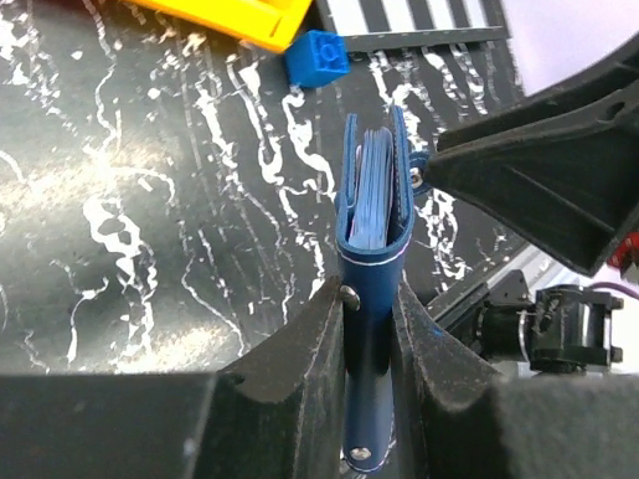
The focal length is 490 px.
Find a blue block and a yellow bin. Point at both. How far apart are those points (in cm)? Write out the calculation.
Blue block: at (315, 60), depth ≈ 38.1 cm
Yellow bin: at (266, 19), depth ≈ 35.2 cm
Offset across the image ≈ 3.8 cm
Depth offset = 38.1 − 35.2 = 2.9 cm
Straight-line distance = √(offset across the image² + depth offset²) = √(3.8² + 2.9²) = 4.8 cm
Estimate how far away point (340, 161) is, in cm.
43.9
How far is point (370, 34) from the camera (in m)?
0.455
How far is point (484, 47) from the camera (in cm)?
62.6
